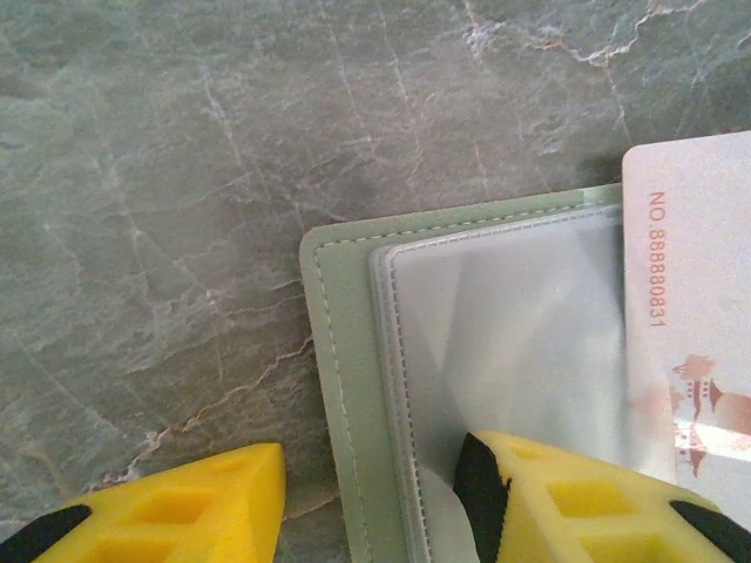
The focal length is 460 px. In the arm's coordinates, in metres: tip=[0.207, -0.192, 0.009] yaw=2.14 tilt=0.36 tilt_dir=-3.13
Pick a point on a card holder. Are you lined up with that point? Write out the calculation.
Card holder: at (340, 387)
Where the gripper would land: (375, 453)
Gap right in the image ≈ -0.007 m
Gap up in the image ≈ 0.015 m
Image right, in the arm's axes = (cos(yaw), sin(yaw)) = (cos(2.14), sin(2.14)) = (-0.539, 0.842)
Image up, in the arm's axes = (-sin(yaw), cos(yaw)) = (-0.842, -0.539)
Move = gap right × image right + gap up × image up = -0.007 × (-0.539, 0.842) + 0.015 × (-0.842, -0.539) = (-0.009, -0.014) m
Target = tip + move = (0.207, -0.192) + (-0.009, -0.014) = (0.198, -0.206) m
Length of the move = √((-0.009)² + (-0.014)²) = 0.017 m
Lined up (within 0.02 m)? 0.017 < 0.02, so yes
